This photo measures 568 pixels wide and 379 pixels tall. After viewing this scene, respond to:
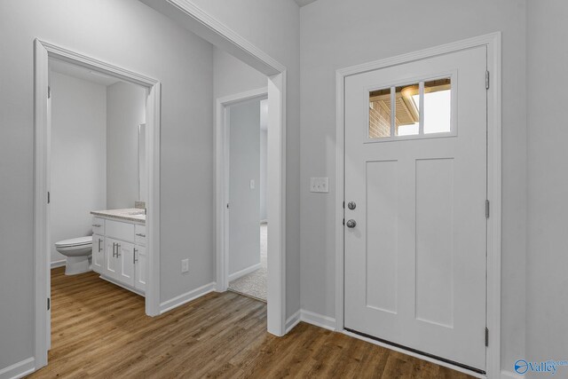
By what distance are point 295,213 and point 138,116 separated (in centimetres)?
286

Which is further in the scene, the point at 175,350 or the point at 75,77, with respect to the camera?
the point at 75,77

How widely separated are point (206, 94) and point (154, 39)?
0.67 metres

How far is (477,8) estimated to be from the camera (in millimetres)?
1644

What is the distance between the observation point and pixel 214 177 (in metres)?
3.01

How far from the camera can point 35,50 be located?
173 centimetres

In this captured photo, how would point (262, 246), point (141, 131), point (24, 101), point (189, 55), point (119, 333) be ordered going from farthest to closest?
point (262, 246), point (141, 131), point (189, 55), point (119, 333), point (24, 101)

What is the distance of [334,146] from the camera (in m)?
2.17

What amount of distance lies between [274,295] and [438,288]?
1.17 meters

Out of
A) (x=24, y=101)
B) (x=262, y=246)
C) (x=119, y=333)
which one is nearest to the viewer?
(x=24, y=101)

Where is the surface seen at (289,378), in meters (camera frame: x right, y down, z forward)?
(0.04, 1.16, 1.65)

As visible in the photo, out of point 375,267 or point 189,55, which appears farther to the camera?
point 189,55

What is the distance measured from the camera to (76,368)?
173 centimetres

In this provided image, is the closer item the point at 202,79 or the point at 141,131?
the point at 202,79

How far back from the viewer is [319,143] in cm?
225

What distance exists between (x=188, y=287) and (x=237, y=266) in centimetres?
78

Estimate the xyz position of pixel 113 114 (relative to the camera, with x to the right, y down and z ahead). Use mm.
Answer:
(-2674, -1167, 4215)

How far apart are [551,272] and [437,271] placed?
738 millimetres

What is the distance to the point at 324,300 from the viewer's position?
2252 mm

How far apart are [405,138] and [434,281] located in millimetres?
986

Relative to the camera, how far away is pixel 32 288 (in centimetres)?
171

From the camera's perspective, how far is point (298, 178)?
7.70 feet

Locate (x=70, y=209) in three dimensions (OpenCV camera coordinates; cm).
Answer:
(-318, 30, 401)
